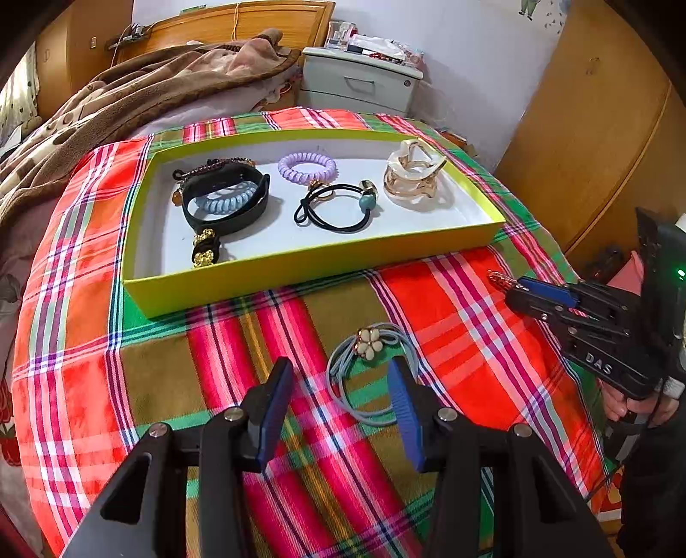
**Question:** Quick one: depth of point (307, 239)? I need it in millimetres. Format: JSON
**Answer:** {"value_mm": 172}

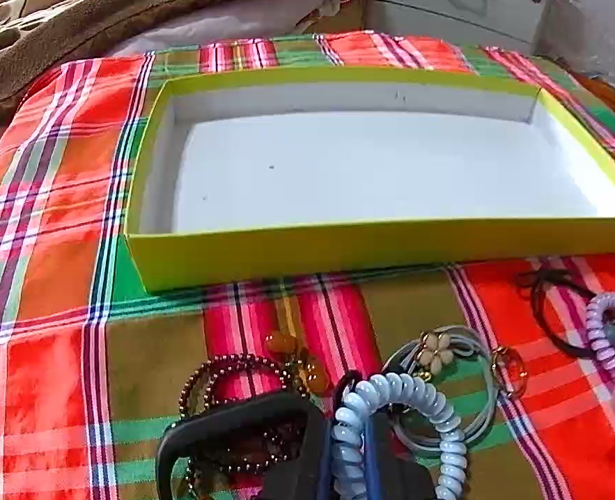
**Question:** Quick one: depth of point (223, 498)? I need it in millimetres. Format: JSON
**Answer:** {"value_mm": 125}

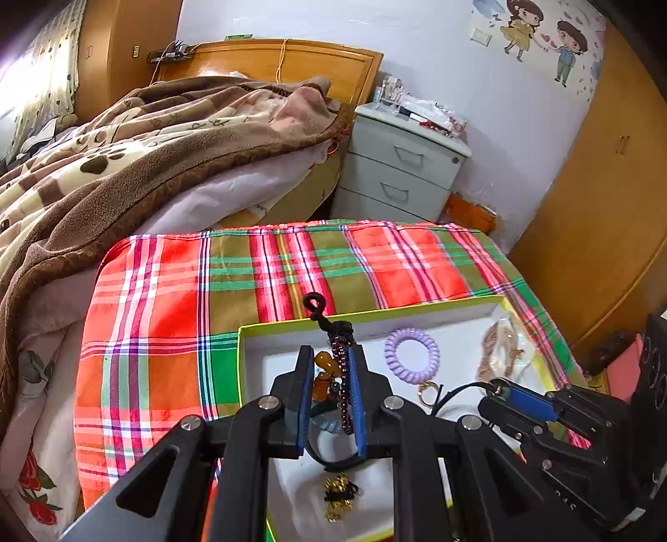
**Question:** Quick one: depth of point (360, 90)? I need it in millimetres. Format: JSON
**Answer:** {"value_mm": 887}

